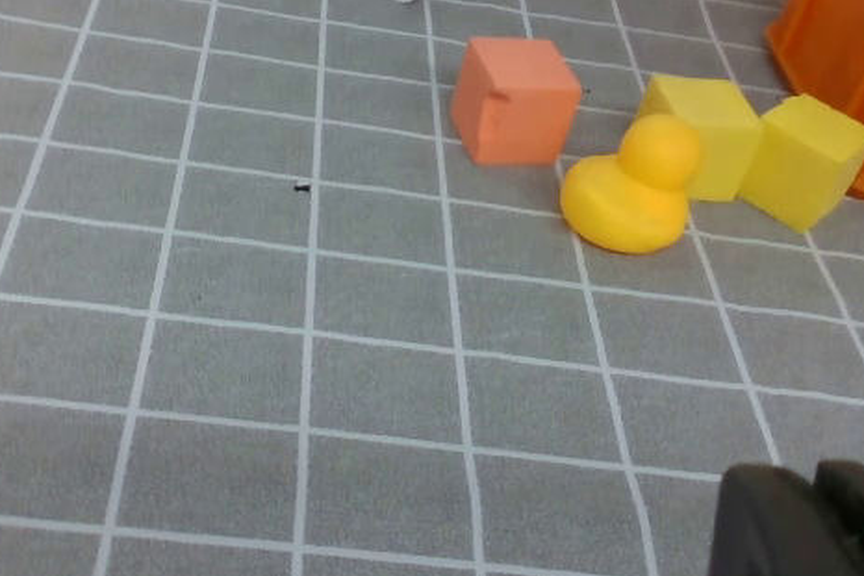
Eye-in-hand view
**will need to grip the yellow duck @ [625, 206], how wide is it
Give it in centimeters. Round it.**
Best guess: 4 cm.

